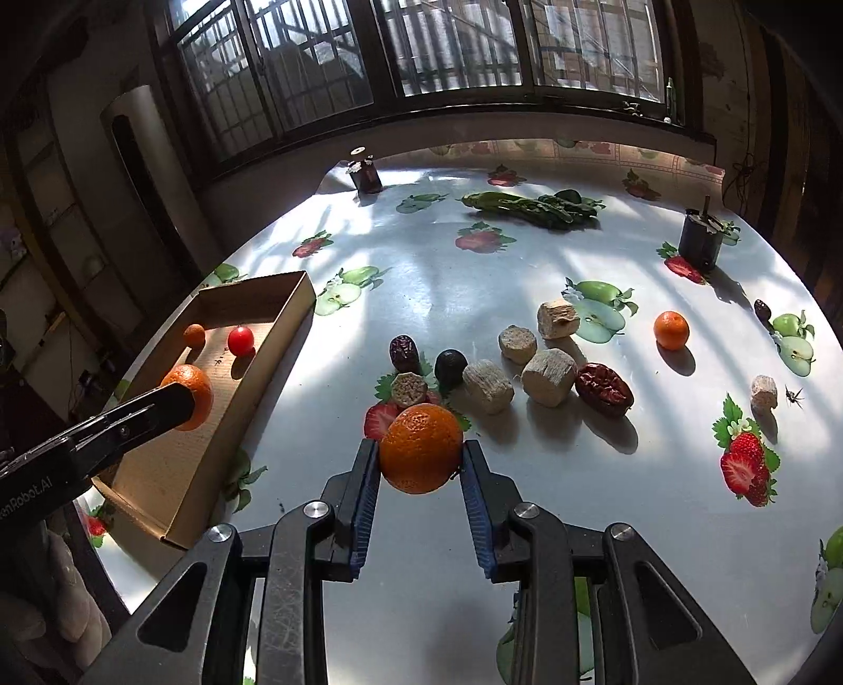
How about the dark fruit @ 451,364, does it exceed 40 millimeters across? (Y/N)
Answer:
N.
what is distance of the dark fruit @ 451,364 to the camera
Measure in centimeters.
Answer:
Roughly 22.3 centimeters.
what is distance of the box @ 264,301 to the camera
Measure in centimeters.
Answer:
Roughly 36.9 centimeters.
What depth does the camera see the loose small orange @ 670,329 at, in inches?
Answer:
Roughly 7.9 inches.
